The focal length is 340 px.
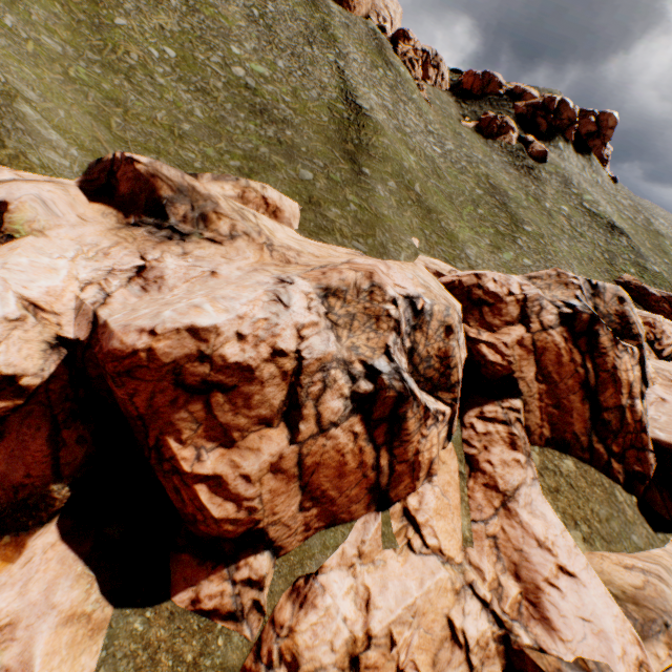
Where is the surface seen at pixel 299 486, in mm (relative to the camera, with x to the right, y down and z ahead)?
(-1203, 5003, 11156)

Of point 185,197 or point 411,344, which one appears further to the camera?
point 185,197

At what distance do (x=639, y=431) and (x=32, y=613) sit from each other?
94.5 ft

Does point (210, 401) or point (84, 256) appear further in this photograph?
point (84, 256)

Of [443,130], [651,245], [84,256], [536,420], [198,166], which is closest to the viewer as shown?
[84,256]

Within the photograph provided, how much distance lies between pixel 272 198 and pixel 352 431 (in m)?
16.0

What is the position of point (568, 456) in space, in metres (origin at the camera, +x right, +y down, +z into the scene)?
(13.82, 7.15, 19.97)

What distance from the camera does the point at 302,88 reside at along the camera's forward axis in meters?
33.9

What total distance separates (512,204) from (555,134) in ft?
88.8

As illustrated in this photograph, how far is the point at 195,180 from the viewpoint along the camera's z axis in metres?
18.5

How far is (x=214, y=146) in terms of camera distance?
80.6 feet

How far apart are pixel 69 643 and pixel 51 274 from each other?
10691mm

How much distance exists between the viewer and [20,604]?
852cm

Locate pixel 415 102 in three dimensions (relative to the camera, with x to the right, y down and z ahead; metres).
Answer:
(10.93, -32.20, 46.31)

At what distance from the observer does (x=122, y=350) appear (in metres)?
8.81

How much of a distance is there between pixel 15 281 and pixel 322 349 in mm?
9469

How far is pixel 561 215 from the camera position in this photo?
45.7 m

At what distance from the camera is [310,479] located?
11383mm

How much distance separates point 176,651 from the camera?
968 cm

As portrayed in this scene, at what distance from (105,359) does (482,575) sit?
51.7 ft

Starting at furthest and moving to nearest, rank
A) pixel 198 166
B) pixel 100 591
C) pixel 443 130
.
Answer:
1. pixel 443 130
2. pixel 198 166
3. pixel 100 591

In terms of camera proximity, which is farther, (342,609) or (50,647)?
(342,609)

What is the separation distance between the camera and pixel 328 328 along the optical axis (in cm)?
1226
